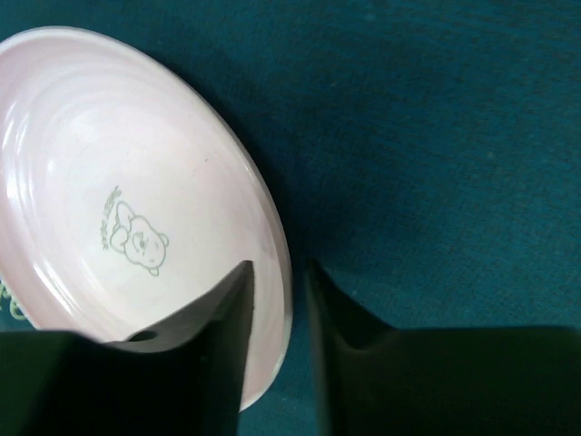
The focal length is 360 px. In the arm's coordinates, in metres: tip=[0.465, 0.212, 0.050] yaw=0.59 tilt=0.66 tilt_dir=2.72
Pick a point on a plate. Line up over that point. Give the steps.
Plate: at (133, 199)
Where the gripper would land: (281, 264)
Error right in the picture ≈ -0.083 m
Error up in the picture ≈ 0.020 m
Picture right, in the arm's axes = (cos(yaw), sin(yaw)) = (cos(0.59), sin(0.59)) = (0.831, 0.556)
Picture up, in the arm's axes = (-sin(yaw), cos(yaw)) = (-0.556, 0.831)
Move = error right × picture right + error up × picture up = -0.083 × (0.831, 0.556) + 0.020 × (-0.556, 0.831) = (-0.080, -0.030) m
New position = tip + move = (0.465, 0.212) + (-0.080, -0.030) = (0.385, 0.182) m
Length of the move = √((-0.080)² + (-0.030)²) = 0.085 m
Already lined up (within 0.02 m)? 0.085 ≥ 0.02, so no
